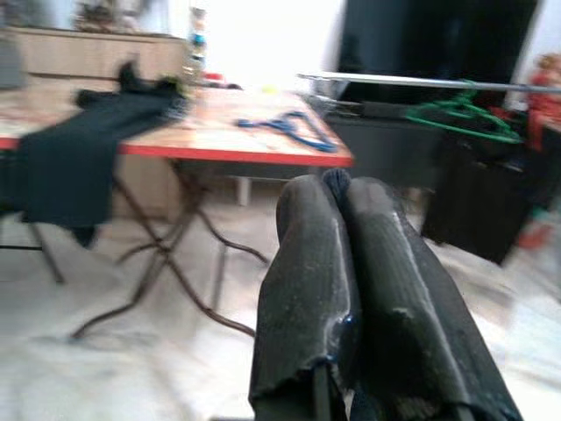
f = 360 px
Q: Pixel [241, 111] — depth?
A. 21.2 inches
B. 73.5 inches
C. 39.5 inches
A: C
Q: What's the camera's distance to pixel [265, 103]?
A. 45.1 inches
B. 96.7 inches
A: A
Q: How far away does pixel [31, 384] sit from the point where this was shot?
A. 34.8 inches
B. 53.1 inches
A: A
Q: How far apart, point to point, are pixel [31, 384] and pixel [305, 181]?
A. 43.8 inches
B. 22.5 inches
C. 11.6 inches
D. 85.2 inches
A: A
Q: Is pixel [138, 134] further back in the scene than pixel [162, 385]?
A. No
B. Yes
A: A
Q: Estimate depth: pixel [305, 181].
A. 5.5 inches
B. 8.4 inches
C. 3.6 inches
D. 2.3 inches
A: C
